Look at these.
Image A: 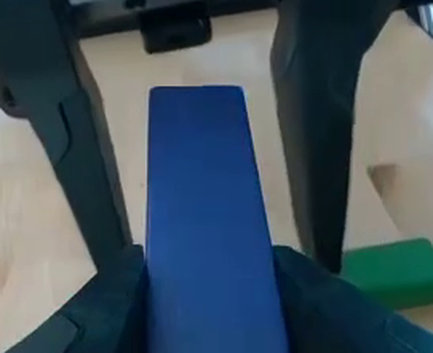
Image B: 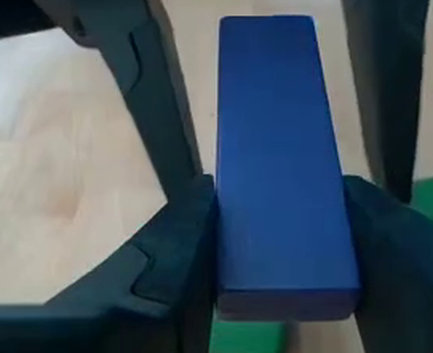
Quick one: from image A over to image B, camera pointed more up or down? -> down
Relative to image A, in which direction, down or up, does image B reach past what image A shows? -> down
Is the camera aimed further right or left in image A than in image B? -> right
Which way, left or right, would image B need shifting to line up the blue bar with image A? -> left
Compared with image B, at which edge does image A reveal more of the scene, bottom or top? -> top
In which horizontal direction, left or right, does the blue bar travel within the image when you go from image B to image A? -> left
